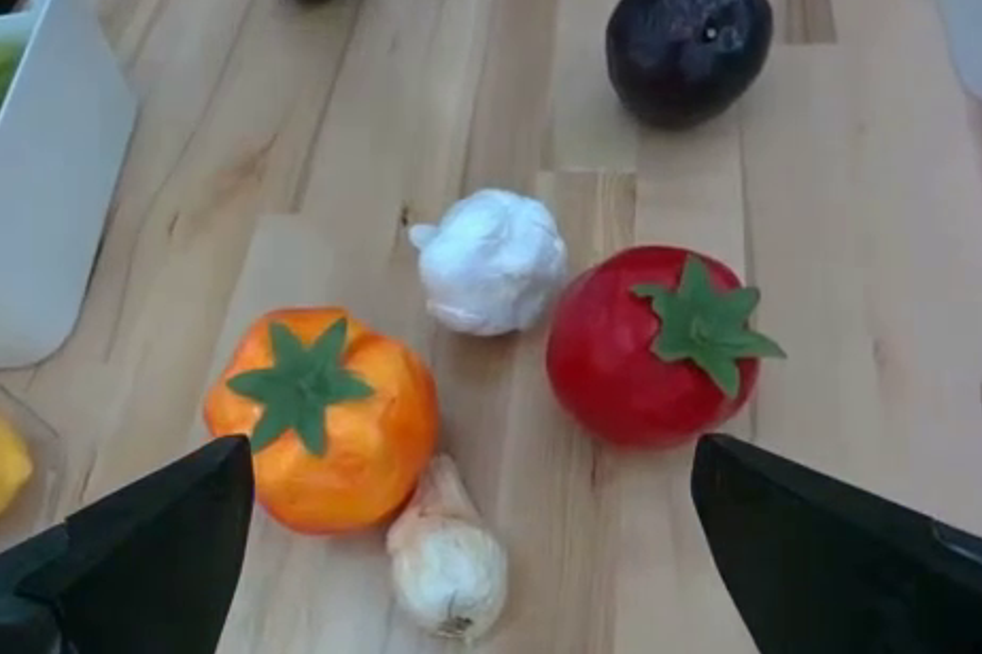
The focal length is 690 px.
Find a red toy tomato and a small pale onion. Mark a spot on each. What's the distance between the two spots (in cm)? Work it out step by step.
Red toy tomato: pixel (653, 349), depth ≈ 20.0 cm
Small pale onion: pixel (447, 561), depth ≈ 21.2 cm
Offset in the image plane ≈ 8.8 cm
Depth offset = 21.2 − 20.0 = 1.2 cm
Distance = √(offset in the image plane² + depth offset²) = √(8.8² + 1.2²) = 8.9 cm
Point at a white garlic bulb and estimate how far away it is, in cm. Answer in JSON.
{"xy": [489, 260], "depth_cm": 24.8}
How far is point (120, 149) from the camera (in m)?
0.366
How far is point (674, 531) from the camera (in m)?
0.238
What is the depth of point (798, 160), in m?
0.295
